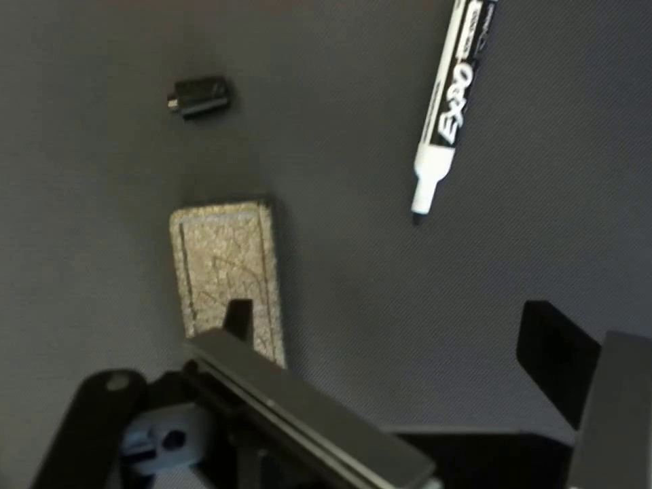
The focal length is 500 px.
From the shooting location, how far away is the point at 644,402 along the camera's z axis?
0.099m

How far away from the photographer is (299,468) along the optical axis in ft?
0.273

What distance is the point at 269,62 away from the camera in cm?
24.3

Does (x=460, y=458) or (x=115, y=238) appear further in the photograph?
(x=115, y=238)

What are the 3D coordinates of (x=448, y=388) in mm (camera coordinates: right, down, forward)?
(69, 82, 289)

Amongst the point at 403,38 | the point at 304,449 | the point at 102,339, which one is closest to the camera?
the point at 304,449

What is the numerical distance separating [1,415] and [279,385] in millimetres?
286

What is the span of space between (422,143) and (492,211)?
5.2 centimetres

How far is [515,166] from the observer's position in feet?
0.843

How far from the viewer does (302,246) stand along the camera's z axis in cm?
26.7

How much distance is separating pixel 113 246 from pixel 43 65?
0.097m

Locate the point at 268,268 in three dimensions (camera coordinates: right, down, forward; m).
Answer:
(-0.029, 0.012, 0.249)

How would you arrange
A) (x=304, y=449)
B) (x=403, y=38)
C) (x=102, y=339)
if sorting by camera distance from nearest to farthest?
(x=304, y=449) → (x=403, y=38) → (x=102, y=339)

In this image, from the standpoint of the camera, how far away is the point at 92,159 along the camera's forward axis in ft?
0.835

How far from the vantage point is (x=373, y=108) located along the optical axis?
0.249m

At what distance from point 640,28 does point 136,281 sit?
0.916 ft

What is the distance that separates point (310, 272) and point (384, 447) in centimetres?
19.3

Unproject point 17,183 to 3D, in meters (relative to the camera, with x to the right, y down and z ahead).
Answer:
(-0.165, -0.033, 0.257)

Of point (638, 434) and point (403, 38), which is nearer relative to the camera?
point (638, 434)

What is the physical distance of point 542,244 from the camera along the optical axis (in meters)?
0.268

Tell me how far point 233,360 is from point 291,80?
17.1 centimetres

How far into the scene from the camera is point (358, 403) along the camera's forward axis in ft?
0.957

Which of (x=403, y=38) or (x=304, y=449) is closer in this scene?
(x=304, y=449)
